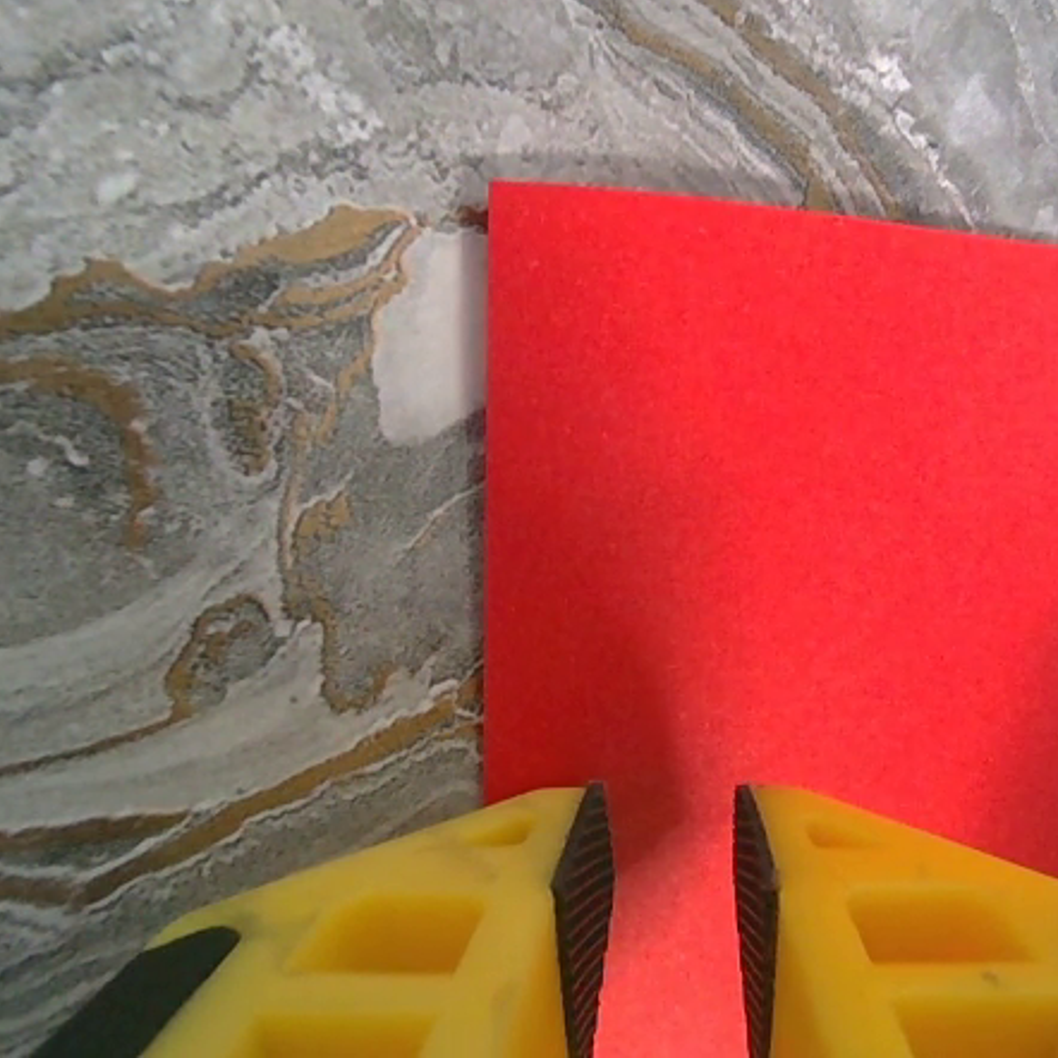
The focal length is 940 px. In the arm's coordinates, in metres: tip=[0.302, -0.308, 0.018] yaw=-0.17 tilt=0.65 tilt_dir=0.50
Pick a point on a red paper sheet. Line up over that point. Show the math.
Red paper sheet: pixel (803, 453)
Where the gripper would land: (645, 823)
Error right in the image: about 0.019 m
Error up in the image: about 0.038 m
Image right, in the arm's axes = (cos(yaw), sin(yaw)) = (cos(-0.17), sin(-0.17)) = (0.986, -0.169)
Image up, in the arm's axes = (-sin(yaw), cos(yaw)) = (0.169, 0.986)
Move = error right * image right + error up * image up = 0.019 * (0.986, -0.169) + 0.038 * (0.169, 0.986) = (0.025, 0.034) m
Goal = tip + move = (0.302, -0.308) + (0.025, 0.034) = (0.327, -0.274) m
Length of the move = sqrt(0.025^2 + 0.034^2) = 0.042 m
Lined up to begin with (within 0.02 m)? 0.042 >= 0.02, so no
